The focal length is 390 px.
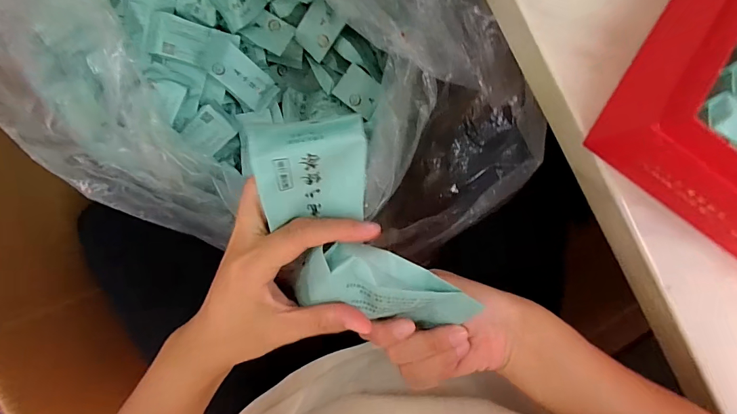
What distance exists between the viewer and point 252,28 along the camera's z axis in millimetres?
598

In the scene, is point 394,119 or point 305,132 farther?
point 394,119

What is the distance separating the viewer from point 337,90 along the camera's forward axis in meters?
0.595

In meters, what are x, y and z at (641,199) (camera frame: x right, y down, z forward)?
(0.207, -0.005, 0.300)

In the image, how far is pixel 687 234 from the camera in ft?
1.002

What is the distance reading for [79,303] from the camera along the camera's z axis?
0.494 meters

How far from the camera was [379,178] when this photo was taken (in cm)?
50.6

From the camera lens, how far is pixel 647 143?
0.808 feet

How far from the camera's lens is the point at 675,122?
0.225 m

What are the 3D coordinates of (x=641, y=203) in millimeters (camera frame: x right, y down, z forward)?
(207, -2, 300)

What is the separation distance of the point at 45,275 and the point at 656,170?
62.6 cm

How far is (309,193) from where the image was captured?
0.213 meters

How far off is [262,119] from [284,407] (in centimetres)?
41.3

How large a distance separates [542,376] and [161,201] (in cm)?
46.4

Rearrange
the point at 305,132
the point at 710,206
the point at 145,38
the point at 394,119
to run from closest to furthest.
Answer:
1. the point at 305,132
2. the point at 710,206
3. the point at 394,119
4. the point at 145,38

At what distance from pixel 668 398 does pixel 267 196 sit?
1.040 ft

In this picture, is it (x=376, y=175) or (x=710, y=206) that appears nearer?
(x=710, y=206)

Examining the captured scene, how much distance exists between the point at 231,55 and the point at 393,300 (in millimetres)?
486

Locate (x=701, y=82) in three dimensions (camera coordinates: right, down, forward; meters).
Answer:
(0.185, -0.069, 0.219)

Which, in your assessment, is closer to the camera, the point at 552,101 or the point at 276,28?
the point at 552,101

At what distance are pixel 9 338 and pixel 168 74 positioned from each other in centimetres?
37.2

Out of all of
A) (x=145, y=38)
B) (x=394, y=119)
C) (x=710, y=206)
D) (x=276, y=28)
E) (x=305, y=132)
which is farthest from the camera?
(x=276, y=28)

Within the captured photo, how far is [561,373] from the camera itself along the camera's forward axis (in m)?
0.280
